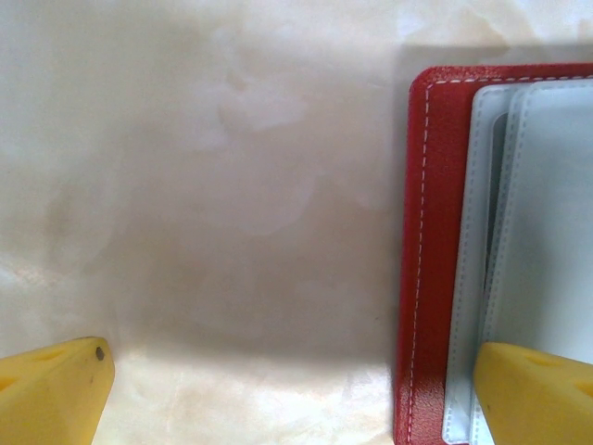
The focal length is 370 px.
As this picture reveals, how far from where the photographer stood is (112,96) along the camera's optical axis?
85 mm

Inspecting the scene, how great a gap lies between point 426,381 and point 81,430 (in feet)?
0.285

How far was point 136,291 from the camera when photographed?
96 millimetres

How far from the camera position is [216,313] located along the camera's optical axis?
0.319ft

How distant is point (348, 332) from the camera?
9.9 centimetres

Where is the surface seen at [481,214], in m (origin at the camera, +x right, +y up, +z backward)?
(0.047, 0.003, -0.088)

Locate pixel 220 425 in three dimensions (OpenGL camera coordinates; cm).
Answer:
(-2.0, -5.8, -10.5)

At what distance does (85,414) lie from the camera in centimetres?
8.3

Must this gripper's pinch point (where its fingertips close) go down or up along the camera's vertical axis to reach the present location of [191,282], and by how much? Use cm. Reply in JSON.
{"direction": "up", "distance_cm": 1.9}

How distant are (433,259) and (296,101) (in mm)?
51

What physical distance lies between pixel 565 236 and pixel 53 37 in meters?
0.128

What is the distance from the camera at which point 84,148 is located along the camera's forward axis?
88 mm

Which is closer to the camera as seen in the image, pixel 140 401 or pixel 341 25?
pixel 341 25

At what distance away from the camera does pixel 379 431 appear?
10.6cm

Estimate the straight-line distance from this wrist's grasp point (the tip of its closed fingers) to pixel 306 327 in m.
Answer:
0.009

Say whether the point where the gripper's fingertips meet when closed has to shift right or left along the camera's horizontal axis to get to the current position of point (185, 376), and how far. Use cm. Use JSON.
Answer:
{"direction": "left", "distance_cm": 3.0}

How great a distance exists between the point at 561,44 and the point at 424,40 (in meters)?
0.032

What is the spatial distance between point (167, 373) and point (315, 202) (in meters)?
0.063

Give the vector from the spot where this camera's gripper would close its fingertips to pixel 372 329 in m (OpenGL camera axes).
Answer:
(0.021, 0.006, -0.005)

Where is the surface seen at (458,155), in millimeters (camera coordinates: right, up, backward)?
(40, 17, -86)

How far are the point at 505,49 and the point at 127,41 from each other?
8.7 centimetres

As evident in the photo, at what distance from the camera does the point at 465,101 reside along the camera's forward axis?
0.082 metres

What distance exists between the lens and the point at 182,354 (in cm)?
10.0
